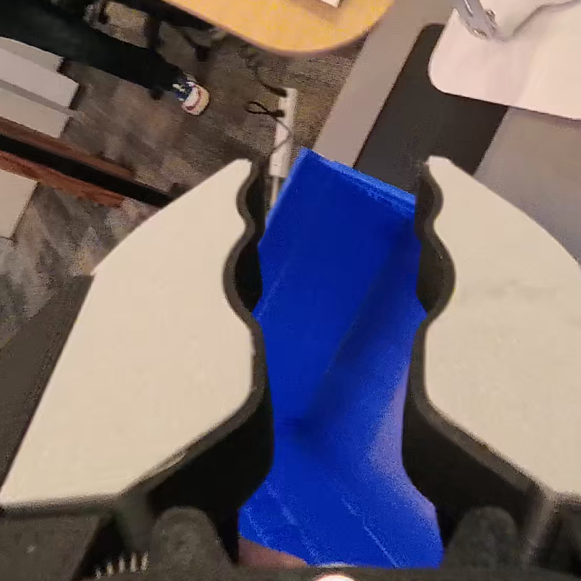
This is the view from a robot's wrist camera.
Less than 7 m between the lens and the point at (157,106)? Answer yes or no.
Yes
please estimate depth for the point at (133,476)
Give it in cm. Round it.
7
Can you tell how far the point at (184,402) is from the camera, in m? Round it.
0.08
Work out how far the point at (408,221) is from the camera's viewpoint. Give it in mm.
409
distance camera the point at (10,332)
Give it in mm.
3423
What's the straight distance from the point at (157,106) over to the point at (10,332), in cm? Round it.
158
